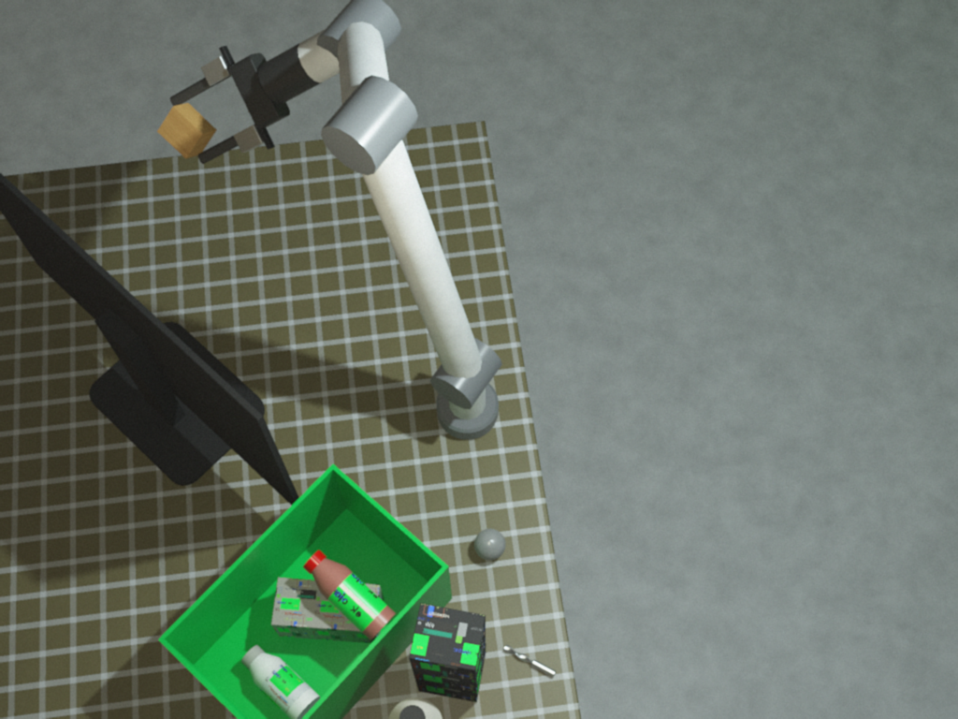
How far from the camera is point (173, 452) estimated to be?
178.6 centimetres

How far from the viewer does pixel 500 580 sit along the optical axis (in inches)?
67.67

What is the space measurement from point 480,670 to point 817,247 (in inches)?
68.33

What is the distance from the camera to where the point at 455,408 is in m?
1.76

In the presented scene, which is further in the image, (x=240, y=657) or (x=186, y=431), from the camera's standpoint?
(x=186, y=431)

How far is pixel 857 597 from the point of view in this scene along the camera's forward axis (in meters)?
2.65

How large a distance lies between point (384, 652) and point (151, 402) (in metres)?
0.50

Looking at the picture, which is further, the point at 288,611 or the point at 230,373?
the point at 230,373

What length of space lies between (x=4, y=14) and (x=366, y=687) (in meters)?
2.37

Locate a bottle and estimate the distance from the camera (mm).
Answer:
[349,594], 1580 mm

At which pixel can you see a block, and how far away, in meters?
(186, 130), 1.557 meters

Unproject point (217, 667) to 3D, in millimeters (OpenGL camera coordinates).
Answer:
(-346, -408, -1670)

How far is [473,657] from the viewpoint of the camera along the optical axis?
144.9 cm

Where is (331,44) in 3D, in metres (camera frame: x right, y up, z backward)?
(-0.167, 0.357, -1.431)

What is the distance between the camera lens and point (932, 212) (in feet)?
9.92

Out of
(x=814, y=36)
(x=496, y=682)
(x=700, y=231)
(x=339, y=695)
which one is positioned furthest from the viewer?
(x=814, y=36)

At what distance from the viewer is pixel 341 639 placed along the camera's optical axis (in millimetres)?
1674

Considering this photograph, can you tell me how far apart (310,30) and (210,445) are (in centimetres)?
175.7

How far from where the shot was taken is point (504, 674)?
166.8cm
